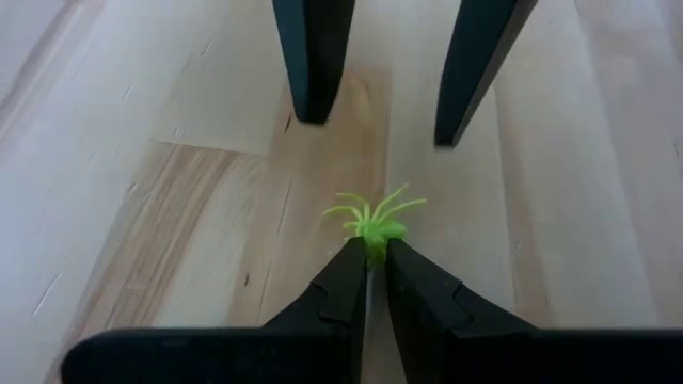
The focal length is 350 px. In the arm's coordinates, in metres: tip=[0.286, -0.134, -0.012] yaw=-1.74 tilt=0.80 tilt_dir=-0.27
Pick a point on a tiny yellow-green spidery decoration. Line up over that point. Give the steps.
Tiny yellow-green spidery decoration: at (378, 228)
Where the gripper would land: (375, 256)
Gap right in the image: about 0.001 m
Gap up in the image: about 0.008 m
Image right, in the arm's axes = (cos(yaw), sin(yaw)) = (cos(-1.74), sin(-1.74)) = (-0.168, -0.986)
Image up, in the arm's axes = (-sin(yaw), cos(yaw)) = (0.986, -0.168)
Move = gap right * image right + gap up * image up = 0.001 * (-0.168, -0.986) + 0.008 * (0.986, -0.168) = (0.008, -0.002) m
Goal = tip + move = (0.286, -0.134) + (0.008, -0.002) = (0.294, -0.136) m
Distance to move = sqrt(0.008^2 + (-0.002)^2) = 0.008 m
Lined up already (within 0.02 m)? 0.008 < 0.02, so yes
